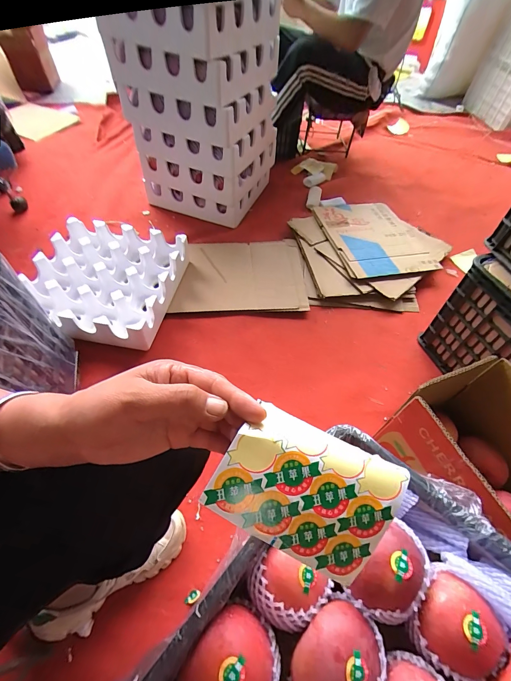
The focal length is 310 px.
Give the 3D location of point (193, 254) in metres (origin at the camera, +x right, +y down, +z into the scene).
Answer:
(-0.239, -0.329, 1.201)

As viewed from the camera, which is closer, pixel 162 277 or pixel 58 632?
pixel 58 632

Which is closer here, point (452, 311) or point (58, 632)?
point (58, 632)

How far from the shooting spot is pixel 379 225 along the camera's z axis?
4.384 feet

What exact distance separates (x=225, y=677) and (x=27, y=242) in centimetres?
160.9

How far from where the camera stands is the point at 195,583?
58.2cm

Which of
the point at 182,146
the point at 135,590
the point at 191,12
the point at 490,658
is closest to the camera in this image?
the point at 490,658

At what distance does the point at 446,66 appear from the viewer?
180.8 centimetres

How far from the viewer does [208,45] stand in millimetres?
1097

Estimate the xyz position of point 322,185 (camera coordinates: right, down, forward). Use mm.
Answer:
(346, -806, 1622)

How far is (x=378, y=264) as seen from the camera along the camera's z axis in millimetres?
1144

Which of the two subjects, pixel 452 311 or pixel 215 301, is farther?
pixel 215 301

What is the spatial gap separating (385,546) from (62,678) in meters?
0.568

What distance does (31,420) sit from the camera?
230mm

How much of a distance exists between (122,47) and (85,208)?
64.5 centimetres

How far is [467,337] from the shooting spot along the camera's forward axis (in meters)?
0.806

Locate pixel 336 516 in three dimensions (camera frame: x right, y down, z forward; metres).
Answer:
(0.051, 0.111, 0.198)

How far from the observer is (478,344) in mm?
785

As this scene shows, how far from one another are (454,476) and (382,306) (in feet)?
2.223

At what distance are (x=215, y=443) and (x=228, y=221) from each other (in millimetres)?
1285

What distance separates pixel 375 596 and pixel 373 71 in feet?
5.888

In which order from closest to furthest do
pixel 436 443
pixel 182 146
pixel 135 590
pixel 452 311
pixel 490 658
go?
pixel 490 658
pixel 436 443
pixel 135 590
pixel 452 311
pixel 182 146

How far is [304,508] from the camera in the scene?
0.644ft
